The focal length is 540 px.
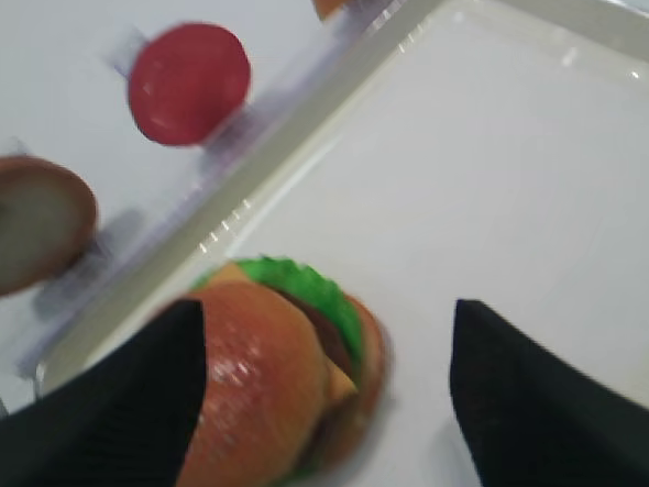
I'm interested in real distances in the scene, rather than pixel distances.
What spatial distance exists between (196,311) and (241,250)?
0.207 metres

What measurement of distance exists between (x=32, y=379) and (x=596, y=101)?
342mm

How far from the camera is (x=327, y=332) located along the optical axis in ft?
0.808

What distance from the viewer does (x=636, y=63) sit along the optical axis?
28.3 cm

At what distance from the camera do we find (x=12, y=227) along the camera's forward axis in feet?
0.995

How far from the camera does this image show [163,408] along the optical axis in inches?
3.81

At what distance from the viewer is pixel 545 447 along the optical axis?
0.076 meters

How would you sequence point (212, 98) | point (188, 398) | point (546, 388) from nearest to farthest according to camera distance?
point (546, 388)
point (188, 398)
point (212, 98)

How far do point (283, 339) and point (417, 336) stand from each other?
0.090 meters

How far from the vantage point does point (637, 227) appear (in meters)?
0.253

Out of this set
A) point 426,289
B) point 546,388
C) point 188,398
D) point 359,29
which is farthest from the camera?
point 359,29

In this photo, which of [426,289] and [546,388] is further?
[426,289]

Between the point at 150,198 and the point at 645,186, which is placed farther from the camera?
the point at 150,198

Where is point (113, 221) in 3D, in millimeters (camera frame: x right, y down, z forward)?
(-141, -15, 363)

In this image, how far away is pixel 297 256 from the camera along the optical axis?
304 millimetres

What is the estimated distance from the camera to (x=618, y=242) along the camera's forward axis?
253mm

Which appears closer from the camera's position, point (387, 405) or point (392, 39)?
point (387, 405)

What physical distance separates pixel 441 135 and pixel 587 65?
8.6cm

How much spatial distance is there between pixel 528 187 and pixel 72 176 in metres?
0.255

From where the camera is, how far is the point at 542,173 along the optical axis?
10.90 inches

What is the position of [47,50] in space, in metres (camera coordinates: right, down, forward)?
(-0.239, -0.167, 0.464)

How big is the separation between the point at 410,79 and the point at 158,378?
273mm

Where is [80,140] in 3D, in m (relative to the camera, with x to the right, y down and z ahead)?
(-0.183, -0.078, 0.406)
